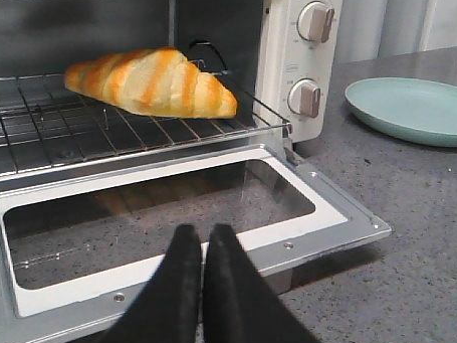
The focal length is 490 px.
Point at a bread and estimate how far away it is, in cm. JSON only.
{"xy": [145, 81], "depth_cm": 41.0}
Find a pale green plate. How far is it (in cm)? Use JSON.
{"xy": [423, 112], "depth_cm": 65.9}
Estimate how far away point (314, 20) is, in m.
0.448
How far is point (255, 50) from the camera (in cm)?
48.9
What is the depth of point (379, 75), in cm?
81.5
